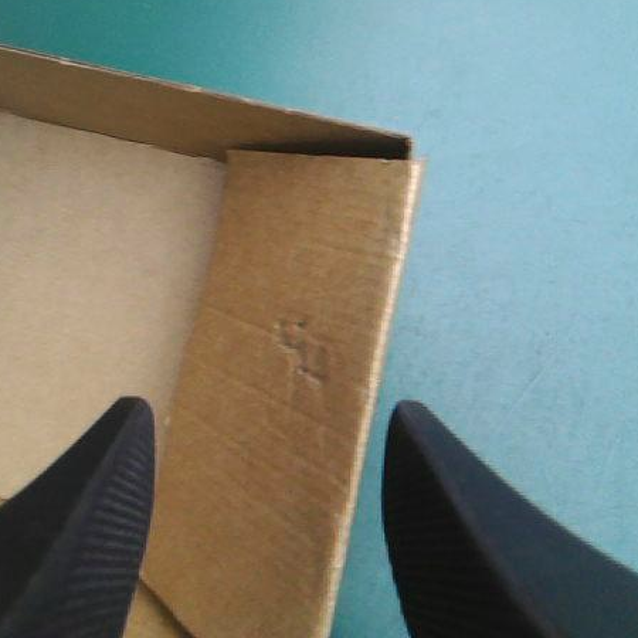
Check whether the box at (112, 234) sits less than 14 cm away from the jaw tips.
no
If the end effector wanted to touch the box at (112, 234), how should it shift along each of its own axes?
left by 6.8 cm, down by 2.4 cm and forward by 19.3 cm
